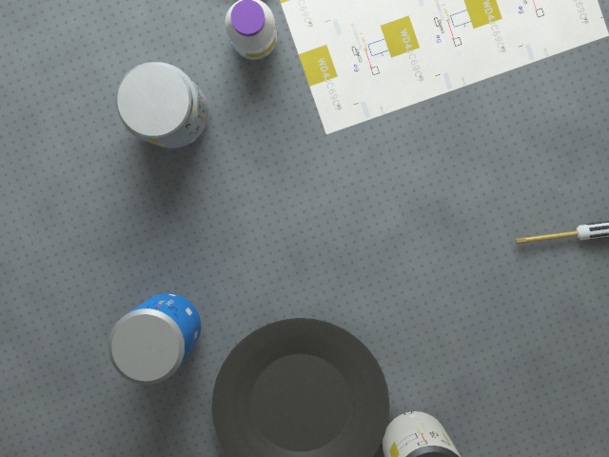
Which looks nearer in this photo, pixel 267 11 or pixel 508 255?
pixel 267 11

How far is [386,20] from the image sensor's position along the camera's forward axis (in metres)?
0.816

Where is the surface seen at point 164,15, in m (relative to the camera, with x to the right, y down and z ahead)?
(-0.139, -0.211, 0.816)

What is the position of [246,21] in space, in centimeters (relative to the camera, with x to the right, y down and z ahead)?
(-5.1, -18.2, 72.5)

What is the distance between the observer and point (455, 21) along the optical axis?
2.676ft

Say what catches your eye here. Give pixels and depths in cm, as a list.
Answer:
- jar [162,105]: 71.1 cm
- plate [300,393]: 82.7 cm

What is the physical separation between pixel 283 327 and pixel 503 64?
341 millimetres

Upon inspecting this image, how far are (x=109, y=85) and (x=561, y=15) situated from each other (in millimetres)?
454

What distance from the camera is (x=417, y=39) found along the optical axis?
0.816 metres

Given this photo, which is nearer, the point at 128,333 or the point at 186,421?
the point at 128,333

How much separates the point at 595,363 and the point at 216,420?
15.14 inches

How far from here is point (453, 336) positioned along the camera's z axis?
82.9cm

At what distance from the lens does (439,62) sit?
817 mm

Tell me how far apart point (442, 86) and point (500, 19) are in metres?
0.087

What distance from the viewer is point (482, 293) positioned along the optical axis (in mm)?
827

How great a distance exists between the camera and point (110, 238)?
0.825m

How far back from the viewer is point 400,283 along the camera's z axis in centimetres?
82.7
